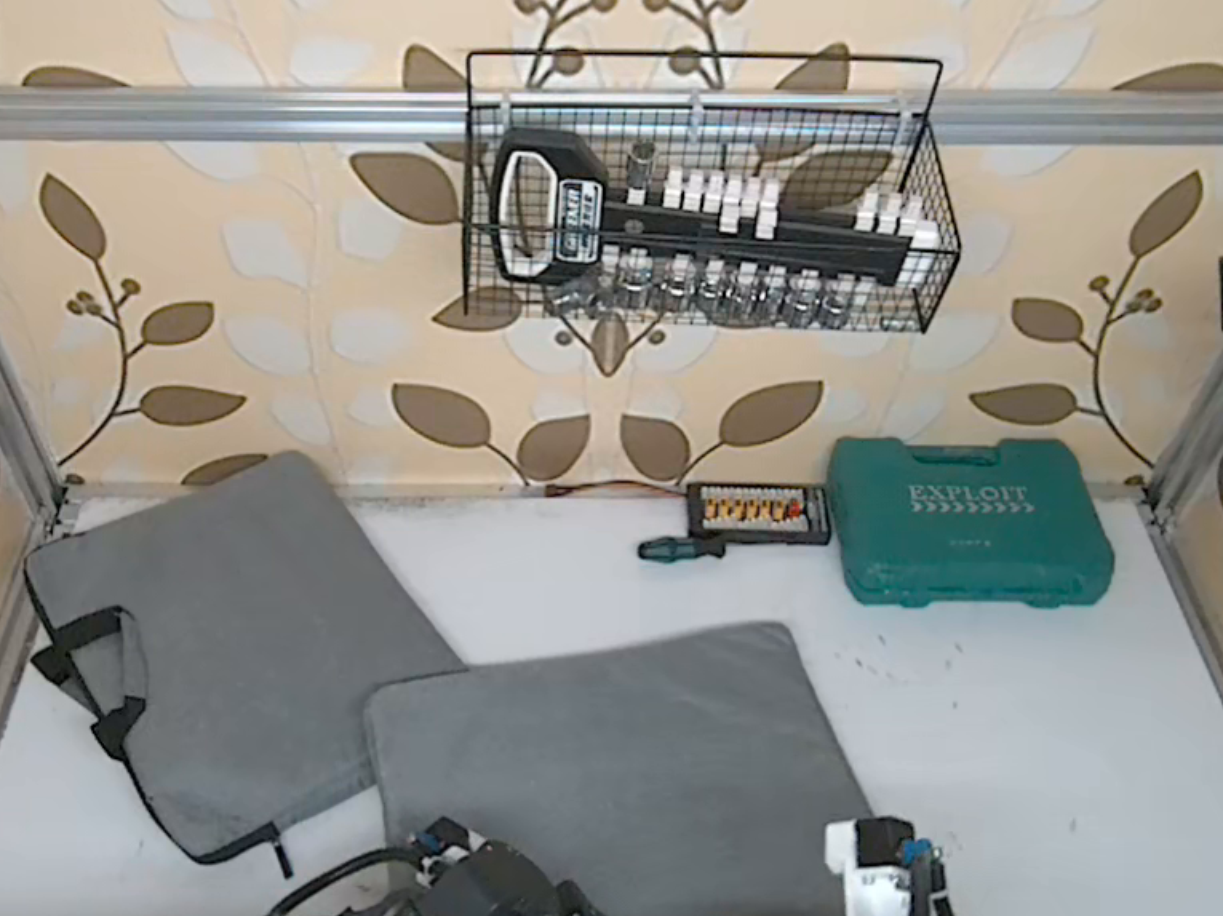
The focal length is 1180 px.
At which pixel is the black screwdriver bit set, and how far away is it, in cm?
(785, 515), 119.0 cm
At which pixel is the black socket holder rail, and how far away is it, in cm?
(557, 208), 85.8 cm
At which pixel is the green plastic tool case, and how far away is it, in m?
(918, 521), 1.142 m
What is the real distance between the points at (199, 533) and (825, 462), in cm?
64.6
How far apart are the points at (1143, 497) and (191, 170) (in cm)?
100.9
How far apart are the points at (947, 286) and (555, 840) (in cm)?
51.8
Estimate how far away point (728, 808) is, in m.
0.952
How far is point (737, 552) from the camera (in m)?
1.181
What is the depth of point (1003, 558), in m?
1.125
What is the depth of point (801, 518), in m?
1.191
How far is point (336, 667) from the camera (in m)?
1.047
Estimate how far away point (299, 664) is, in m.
1.048
